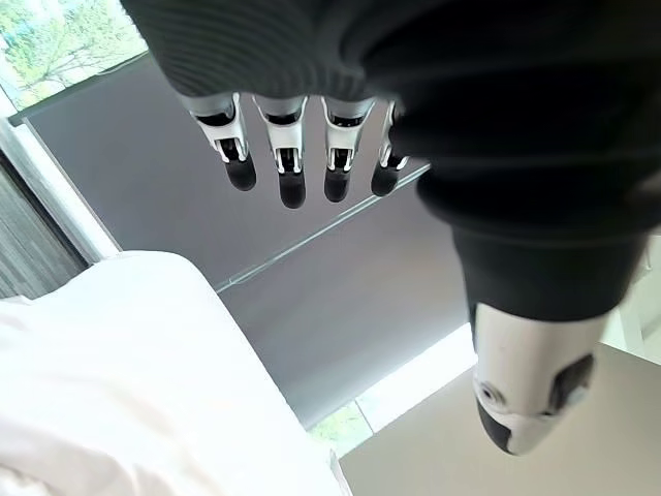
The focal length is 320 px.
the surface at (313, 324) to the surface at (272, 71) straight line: 126.3 cm
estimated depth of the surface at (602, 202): 4.9 cm
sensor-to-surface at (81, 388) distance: 14.5 cm
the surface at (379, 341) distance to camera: 136.8 cm
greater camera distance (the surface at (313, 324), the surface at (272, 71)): The surface at (313, 324)
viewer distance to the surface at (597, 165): 4.8 cm
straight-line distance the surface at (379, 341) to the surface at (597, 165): 136.8 cm
